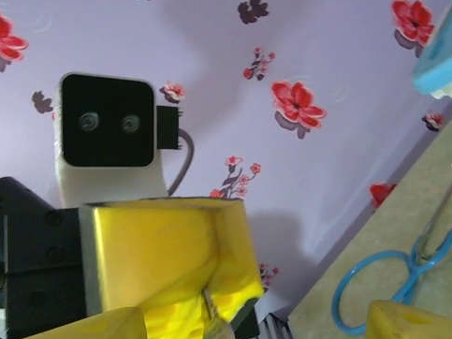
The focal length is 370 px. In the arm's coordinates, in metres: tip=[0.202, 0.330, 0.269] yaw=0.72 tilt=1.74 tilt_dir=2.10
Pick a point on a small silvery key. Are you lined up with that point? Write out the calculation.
Small silvery key: pixel (215, 330)
Spot straight below the gripper: (255, 321)
Error right in the image ≈ -0.012 m
Error up in the image ≈ 0.006 m (measured parallel to the ground, though from here the point appears below the landing spot)
Image right, in the arm's axes = (cos(yaw), sin(yaw)) = (cos(0.72), sin(0.72)) = (0.752, 0.659)
Image up, in the arm's axes = (-sin(yaw), cos(yaw)) = (-0.659, 0.752)
Move = error right × image right + error up × image up = -0.012 × (0.752, 0.659) + 0.006 × (-0.659, 0.752) = (-0.013, -0.003) m
New position = tip + move = (0.202, 0.330) + (-0.013, -0.003) = (0.189, 0.327) m
Length of the move = √((-0.013)² + (-0.003)²) = 0.013 m
Lined up (within 0.02 m)? 0.013 < 0.02, so yes
